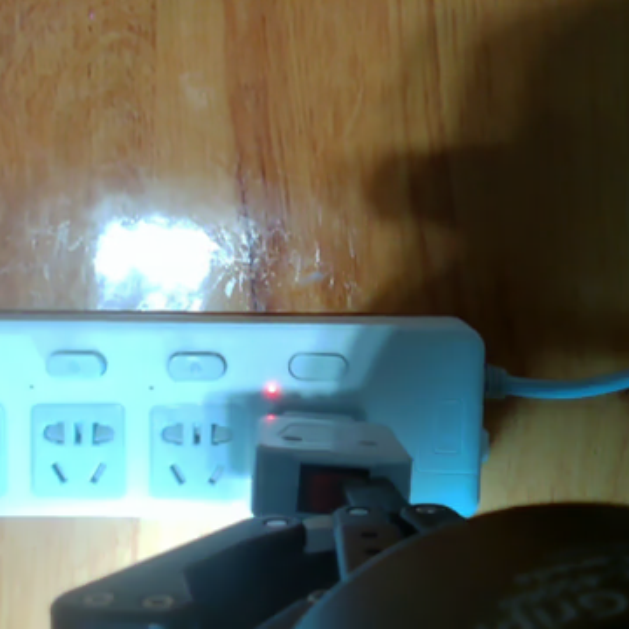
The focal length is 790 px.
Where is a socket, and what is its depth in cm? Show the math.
Position in the image: (76, 428)
Edge pixels: (78, 404), (78, 498)
Apparent span = 498 - 404 = 94 px
True span ~ 3.4 cm
Depth = focal length * true span / apparent span = 790 * 3.4 / 94 = 28.6 cm
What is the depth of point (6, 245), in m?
0.304
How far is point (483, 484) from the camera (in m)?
0.306
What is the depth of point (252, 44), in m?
0.294
